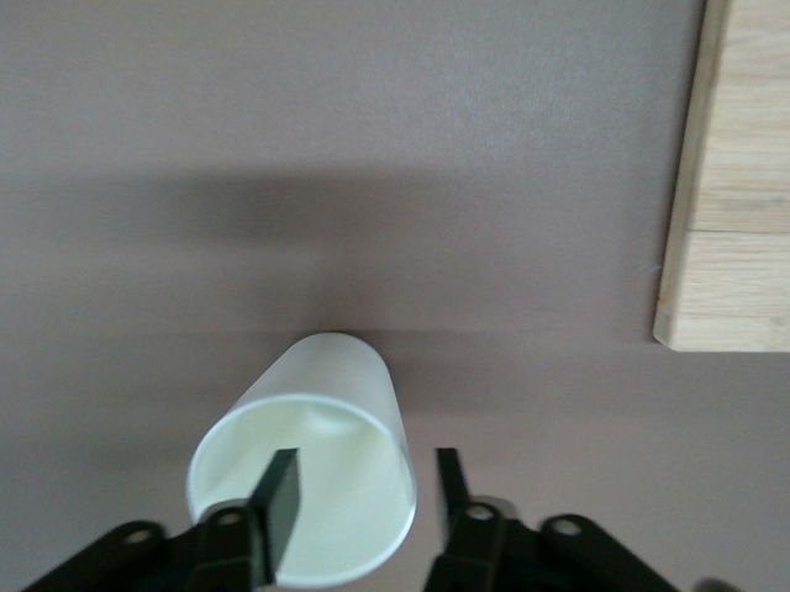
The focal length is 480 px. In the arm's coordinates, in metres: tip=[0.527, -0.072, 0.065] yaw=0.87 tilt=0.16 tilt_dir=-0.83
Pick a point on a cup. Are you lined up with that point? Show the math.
Cup: pixel (358, 471)
Going straight down, the gripper lands at: (377, 380)
Offset right in the image: about -0.007 m
Offset up in the image: about -0.027 m
Image right, in the arm's axes = (cos(yaw), sin(yaw)) = (cos(0.87), sin(0.87)) = (0.645, 0.764)
Image up, in the arm's axes = (-sin(yaw), cos(yaw)) = (-0.764, 0.645)
Move = offset right * image right + offset up * image up = -0.007 * (0.645, 0.764) + (-0.027) * (-0.764, 0.645) = (0.016, -0.023) m
Target = tip + move = (0.527, -0.072) + (0.016, -0.023) = (0.543, -0.095) m
Length of the move = sqrt(0.016^2 + (-0.023)^2) = 0.028 m
Lined up (within 0.02 m)? 0.028 >= 0.02, so no
